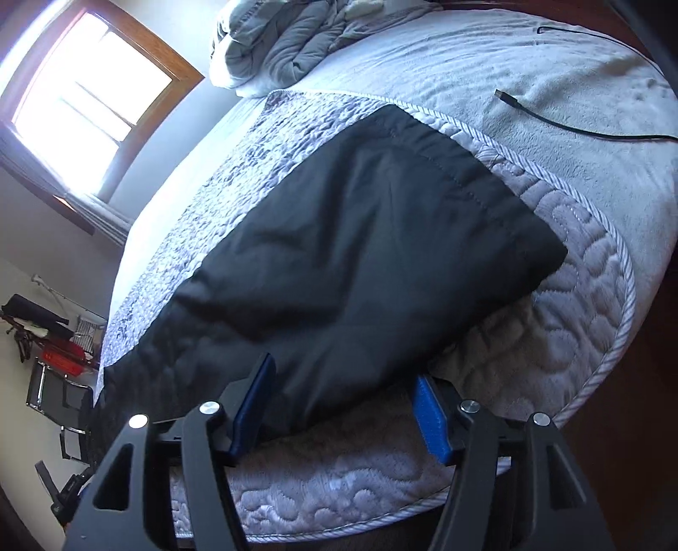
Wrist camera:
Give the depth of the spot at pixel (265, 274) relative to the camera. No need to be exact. 19 cm.
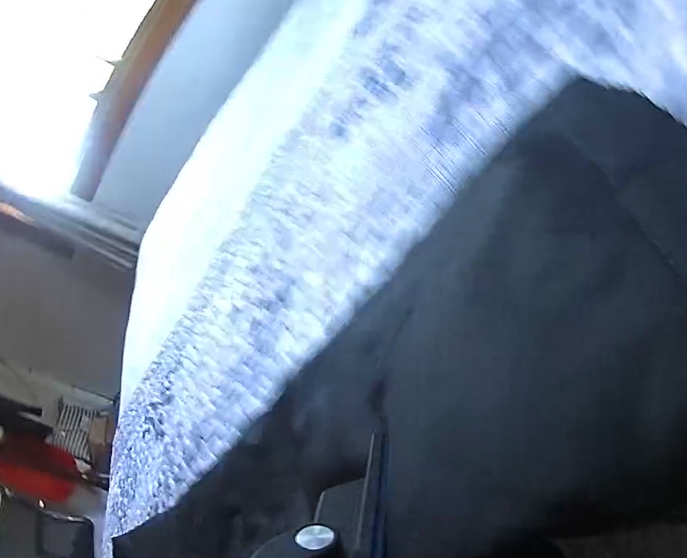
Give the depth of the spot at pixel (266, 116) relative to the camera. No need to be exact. 99 cm.
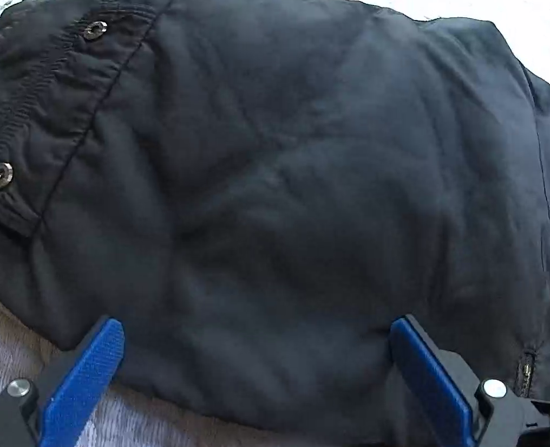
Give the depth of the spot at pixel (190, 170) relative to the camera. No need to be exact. 13 cm.
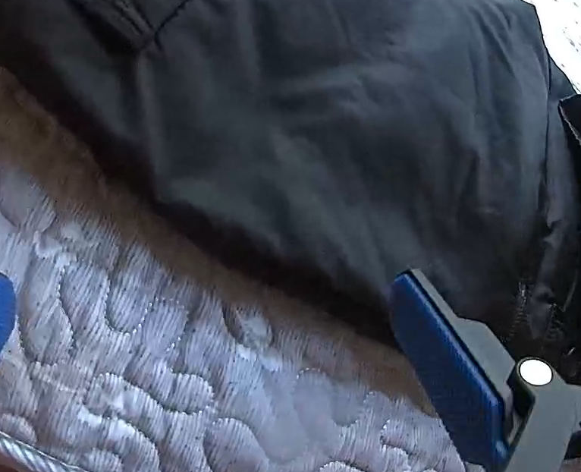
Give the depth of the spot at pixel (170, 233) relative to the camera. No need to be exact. 20 cm.
